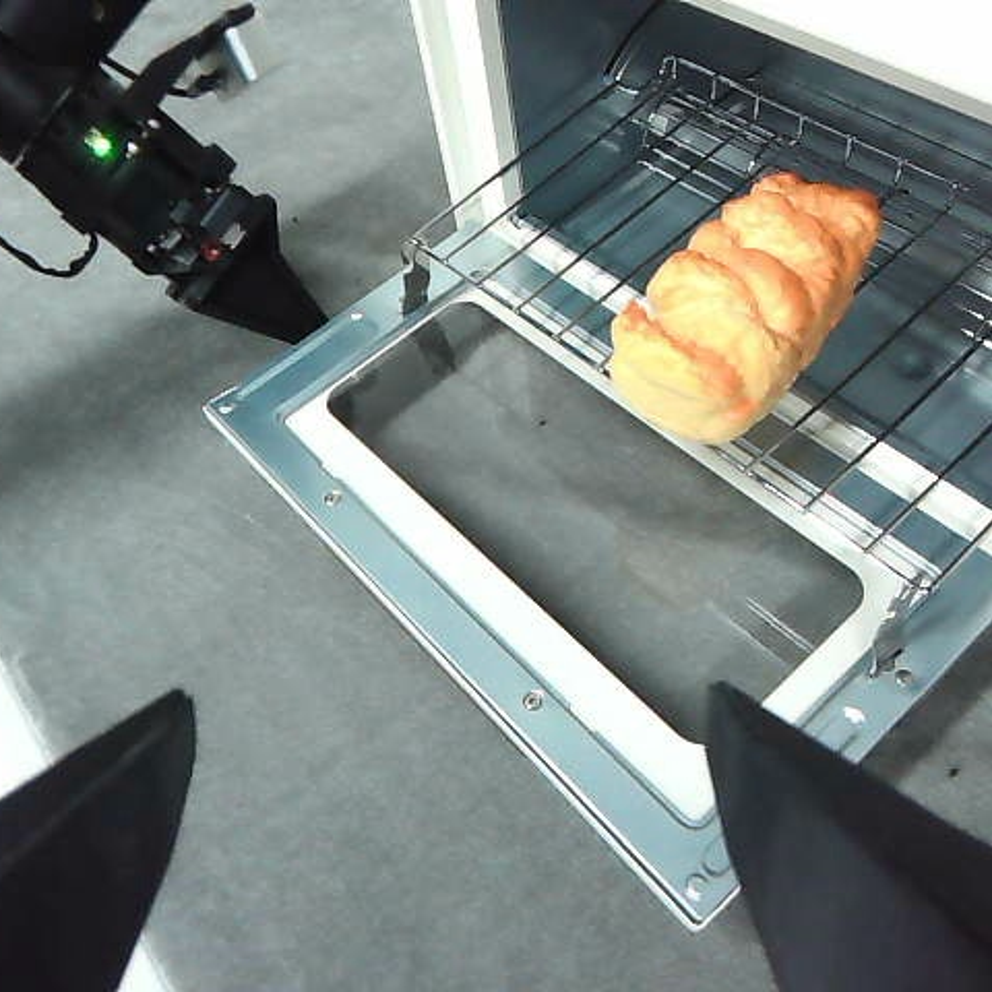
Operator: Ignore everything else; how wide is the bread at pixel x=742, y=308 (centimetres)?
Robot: 5.7 cm
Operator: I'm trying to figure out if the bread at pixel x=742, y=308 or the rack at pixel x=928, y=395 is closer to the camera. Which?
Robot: the bread
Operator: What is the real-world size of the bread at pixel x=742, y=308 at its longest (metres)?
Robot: 0.102 m
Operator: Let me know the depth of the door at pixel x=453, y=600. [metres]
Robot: 0.372 m
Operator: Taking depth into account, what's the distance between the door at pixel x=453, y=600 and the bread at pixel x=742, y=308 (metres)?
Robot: 0.156 m
